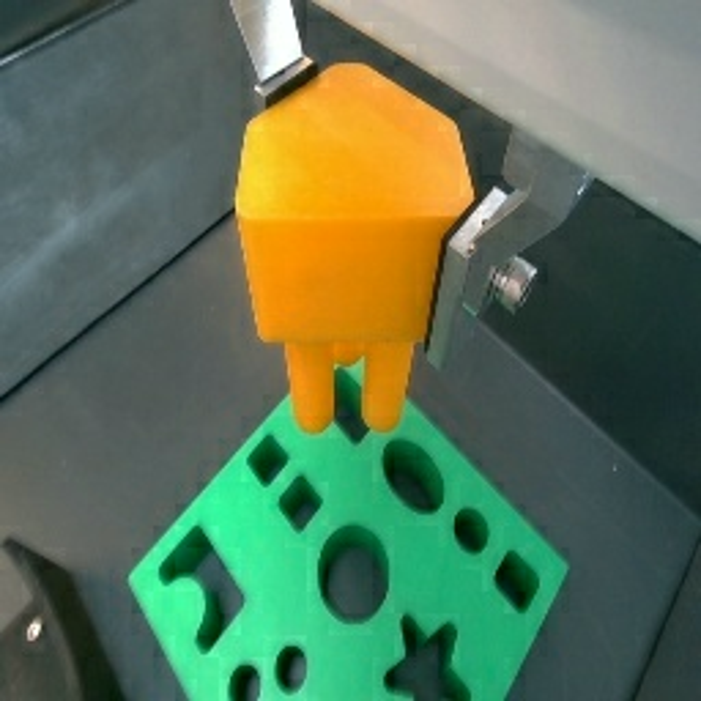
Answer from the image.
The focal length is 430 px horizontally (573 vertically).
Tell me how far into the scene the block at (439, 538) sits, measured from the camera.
Estimated at 319 millimetres.

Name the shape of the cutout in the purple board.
The board is green, not purple, and it has many cutouts of different shapes.

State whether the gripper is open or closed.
Closed around an object

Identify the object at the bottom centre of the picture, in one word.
Board

